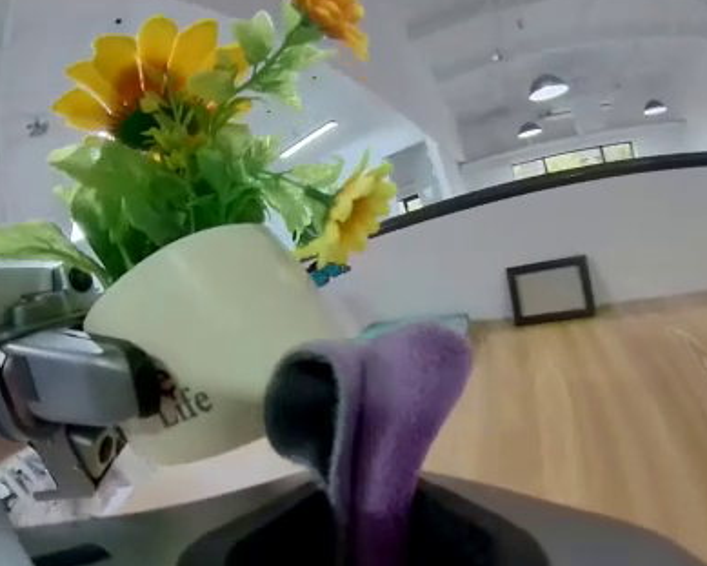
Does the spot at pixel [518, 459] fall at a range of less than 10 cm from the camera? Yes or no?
no

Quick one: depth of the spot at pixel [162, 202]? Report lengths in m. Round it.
Depth: 0.10 m.

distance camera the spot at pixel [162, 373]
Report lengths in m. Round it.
Somewhere near 0.08 m.

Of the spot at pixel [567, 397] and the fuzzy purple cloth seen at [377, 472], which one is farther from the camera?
the spot at pixel [567, 397]

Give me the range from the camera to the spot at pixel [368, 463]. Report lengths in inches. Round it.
3 in.

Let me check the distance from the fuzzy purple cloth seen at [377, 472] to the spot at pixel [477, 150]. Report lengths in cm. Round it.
I'd say 656 cm.

